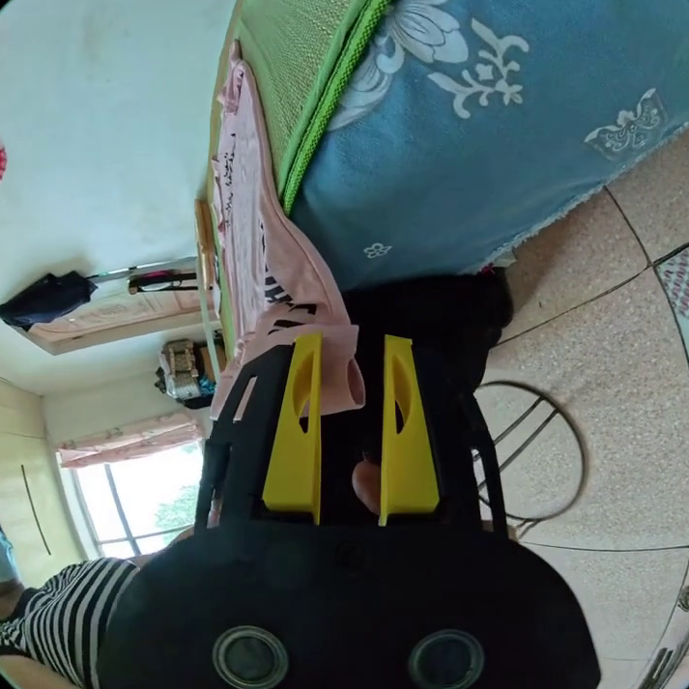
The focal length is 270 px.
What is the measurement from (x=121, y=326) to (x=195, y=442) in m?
1.819

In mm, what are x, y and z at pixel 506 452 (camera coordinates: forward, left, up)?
(734, -516, -346)

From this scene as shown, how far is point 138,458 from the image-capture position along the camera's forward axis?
289.0cm

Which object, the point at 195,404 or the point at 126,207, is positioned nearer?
the point at 126,207

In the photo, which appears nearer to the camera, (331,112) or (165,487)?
(331,112)

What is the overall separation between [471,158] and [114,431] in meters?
4.401

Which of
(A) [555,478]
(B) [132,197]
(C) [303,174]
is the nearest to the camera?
(C) [303,174]

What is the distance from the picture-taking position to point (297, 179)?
182 millimetres

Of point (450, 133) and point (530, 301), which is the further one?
point (530, 301)

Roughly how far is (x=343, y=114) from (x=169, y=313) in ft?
9.570

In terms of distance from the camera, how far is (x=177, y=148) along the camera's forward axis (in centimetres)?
93.6

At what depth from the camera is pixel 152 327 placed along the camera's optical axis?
2.439 meters

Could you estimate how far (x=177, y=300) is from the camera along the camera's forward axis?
2226mm

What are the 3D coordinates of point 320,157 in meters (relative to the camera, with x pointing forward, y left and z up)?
(0.164, 0.018, 0.131)

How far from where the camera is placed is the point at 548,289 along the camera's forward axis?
21.39 inches

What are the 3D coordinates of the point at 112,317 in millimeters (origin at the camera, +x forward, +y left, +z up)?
(2013, 2185, 253)

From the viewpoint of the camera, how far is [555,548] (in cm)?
57.1

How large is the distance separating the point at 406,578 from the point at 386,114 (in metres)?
0.207

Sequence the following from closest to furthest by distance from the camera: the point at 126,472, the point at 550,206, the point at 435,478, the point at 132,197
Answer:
the point at 435,478
the point at 550,206
the point at 132,197
the point at 126,472

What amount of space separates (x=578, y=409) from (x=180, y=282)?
223.3cm

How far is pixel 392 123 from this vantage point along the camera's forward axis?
135 millimetres

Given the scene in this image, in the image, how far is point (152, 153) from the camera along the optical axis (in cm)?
89.2

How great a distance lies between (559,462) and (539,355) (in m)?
0.317
